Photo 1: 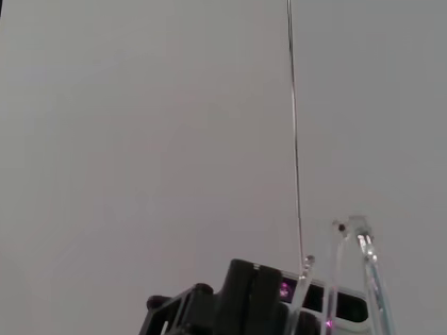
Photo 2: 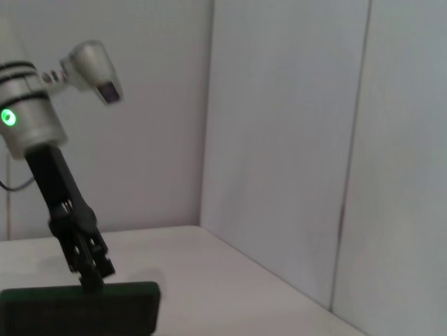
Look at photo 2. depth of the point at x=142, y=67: 33.2 inches
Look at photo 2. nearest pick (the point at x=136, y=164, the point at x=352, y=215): The point at x=352, y=215
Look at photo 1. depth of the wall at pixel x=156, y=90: 32.5 inches
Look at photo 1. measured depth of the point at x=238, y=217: 30.8 inches
